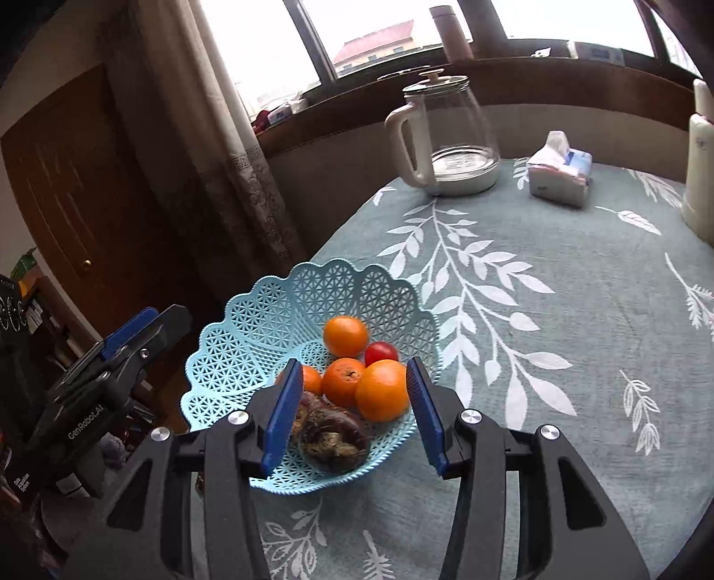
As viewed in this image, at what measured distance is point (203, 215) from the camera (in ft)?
3.88

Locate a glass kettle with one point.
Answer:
(451,134)

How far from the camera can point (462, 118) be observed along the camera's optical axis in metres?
0.34

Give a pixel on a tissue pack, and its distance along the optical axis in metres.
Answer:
[560, 177], 0.276 metres

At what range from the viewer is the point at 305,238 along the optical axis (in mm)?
1156

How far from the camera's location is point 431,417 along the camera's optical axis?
7.5cm

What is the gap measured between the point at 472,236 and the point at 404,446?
25.2cm

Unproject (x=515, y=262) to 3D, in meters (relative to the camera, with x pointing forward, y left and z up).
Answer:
(0.259, -0.173, 0.035)

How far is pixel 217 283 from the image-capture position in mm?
1498

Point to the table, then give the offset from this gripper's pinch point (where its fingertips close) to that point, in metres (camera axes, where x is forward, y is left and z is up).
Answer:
(558, 277), offset (0.092, -0.205, 0.053)

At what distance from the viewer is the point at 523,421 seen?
0.15m

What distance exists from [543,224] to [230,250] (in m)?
1.35

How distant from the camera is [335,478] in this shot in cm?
13.1

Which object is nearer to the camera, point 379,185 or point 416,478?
point 416,478

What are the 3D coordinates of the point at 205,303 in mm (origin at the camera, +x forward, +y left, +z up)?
(1595, 961, -57)

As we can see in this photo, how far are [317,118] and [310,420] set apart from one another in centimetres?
84.2

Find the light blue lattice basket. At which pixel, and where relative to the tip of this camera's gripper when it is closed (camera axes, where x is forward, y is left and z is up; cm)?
(264, 321), offset (15.0, 9.6, 0.8)

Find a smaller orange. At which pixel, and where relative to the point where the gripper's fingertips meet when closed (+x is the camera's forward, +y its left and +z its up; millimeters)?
(342, 381), offset (64, 10, -27)

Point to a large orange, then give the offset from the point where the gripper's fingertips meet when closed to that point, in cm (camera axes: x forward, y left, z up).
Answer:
(383, 390), offset (3.5, -1.7, -2.3)

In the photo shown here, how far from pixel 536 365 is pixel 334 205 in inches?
34.69

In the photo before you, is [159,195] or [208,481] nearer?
[208,481]

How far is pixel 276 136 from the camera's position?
0.83 metres

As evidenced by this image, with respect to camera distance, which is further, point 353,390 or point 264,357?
point 264,357
